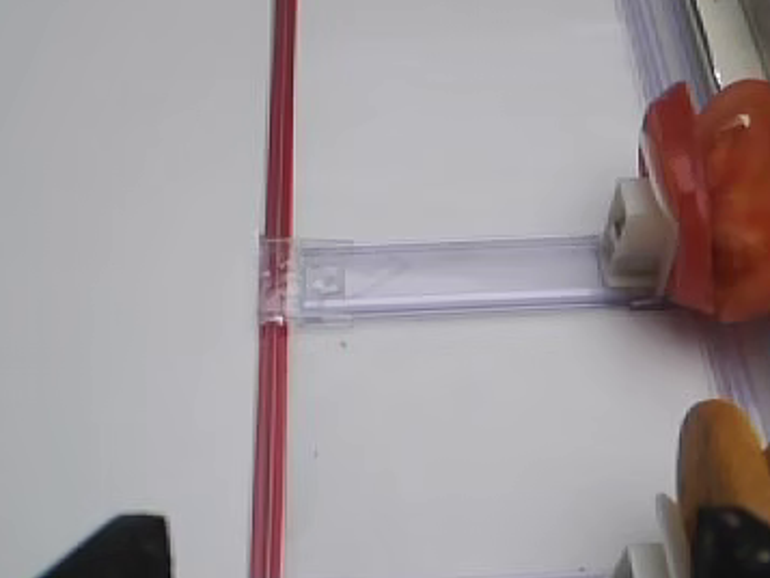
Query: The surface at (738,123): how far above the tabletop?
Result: Around 4.9 cm.
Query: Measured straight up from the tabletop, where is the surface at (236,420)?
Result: Around 0.0 cm.
